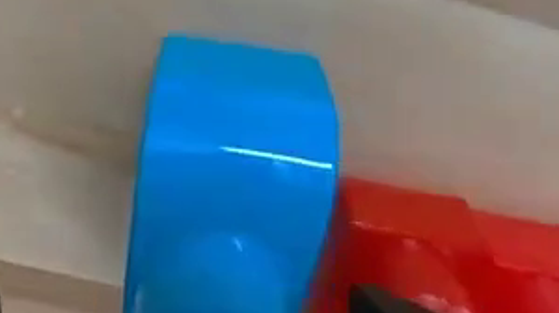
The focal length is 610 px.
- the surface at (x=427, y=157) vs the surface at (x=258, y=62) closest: surface at (x=258, y=62)
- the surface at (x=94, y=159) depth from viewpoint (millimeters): 131
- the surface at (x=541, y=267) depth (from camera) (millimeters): 130
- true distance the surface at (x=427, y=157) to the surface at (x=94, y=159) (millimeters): 74
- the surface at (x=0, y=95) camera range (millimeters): 122
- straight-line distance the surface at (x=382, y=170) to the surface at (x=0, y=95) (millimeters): 85
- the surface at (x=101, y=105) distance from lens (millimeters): 125
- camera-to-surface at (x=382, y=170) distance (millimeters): 139
